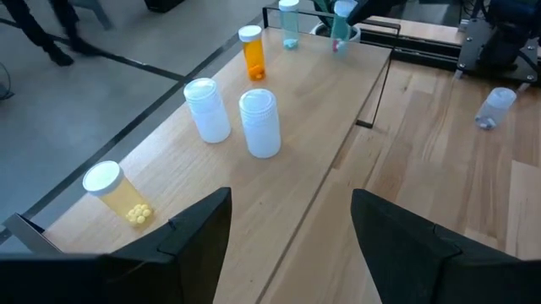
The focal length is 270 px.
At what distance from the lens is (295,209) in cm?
23.2

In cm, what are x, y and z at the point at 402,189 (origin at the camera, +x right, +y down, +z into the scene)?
(19.0, 5.1, 39.7)

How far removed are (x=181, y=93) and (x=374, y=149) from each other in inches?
73.04

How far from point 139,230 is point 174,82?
83.17 inches

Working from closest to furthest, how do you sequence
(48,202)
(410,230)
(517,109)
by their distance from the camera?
(410,230), (517,109), (48,202)

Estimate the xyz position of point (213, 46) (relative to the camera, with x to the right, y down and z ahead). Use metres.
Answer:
(-0.523, -0.957, 2.428)

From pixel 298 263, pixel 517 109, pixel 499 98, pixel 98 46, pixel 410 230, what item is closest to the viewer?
pixel 410 230

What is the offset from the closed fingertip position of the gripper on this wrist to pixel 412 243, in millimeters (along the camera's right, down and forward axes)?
(25, 3, -41)

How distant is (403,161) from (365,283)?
200mm

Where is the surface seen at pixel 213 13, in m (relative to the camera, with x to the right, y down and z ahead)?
(-0.621, -1.484, 2.874)

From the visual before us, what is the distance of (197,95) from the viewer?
25.1 centimetres

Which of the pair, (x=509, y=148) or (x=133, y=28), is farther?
(x=133, y=28)

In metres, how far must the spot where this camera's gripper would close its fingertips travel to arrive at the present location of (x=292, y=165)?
0.153

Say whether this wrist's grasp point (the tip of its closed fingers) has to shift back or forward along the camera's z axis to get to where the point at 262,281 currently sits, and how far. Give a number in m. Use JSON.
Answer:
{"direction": "forward", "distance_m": 0.088}

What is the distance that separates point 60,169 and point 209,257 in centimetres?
205.7

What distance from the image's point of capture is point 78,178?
161.7cm

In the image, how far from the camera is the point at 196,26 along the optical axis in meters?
2.715

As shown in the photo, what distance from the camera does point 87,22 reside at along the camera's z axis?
3.036 m

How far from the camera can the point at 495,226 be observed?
349mm

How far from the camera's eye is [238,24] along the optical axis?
2.664 metres

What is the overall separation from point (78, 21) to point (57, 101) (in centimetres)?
151.1

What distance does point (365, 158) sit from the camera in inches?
17.31

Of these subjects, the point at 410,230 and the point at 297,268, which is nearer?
the point at 410,230

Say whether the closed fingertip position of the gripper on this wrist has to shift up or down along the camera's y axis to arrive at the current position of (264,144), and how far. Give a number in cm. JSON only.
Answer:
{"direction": "up", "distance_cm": 2.8}

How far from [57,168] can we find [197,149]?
6.185 ft

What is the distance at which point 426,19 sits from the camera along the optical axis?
2.075m

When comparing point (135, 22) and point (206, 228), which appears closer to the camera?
point (206, 228)
